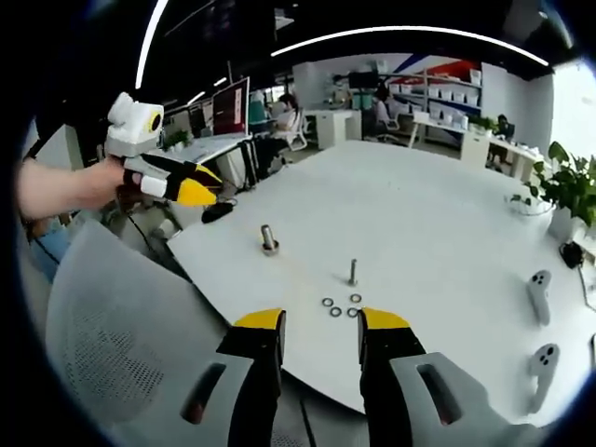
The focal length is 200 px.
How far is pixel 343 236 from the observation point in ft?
1.419

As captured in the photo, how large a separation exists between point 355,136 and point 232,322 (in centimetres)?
405.9

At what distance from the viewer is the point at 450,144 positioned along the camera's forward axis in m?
3.691

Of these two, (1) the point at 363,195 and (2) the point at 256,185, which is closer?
(1) the point at 363,195

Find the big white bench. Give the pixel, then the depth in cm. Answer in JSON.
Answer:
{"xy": [438, 213], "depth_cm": 46.1}

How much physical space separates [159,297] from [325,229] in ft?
1.256

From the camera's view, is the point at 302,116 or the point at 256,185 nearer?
the point at 256,185

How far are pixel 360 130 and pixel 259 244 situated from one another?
12.866 ft

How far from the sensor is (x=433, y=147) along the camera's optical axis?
11.922ft

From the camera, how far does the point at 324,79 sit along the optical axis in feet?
16.226

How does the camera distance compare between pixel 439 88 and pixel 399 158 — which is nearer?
pixel 399 158

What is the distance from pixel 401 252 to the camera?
369 millimetres

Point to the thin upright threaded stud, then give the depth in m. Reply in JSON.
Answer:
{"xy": [353, 271], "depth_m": 0.303}

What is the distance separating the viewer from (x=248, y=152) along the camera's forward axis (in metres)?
0.876

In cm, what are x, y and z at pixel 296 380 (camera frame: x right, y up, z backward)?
(-2.2, -21.0, -20.2)

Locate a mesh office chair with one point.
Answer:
(113, 326)

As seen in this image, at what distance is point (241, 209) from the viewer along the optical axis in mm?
577

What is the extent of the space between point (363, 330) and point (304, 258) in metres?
0.310

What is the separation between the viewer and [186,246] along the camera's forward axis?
1.499 feet

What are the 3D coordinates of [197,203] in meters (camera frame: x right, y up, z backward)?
(-0.138, 0.024, -0.207)
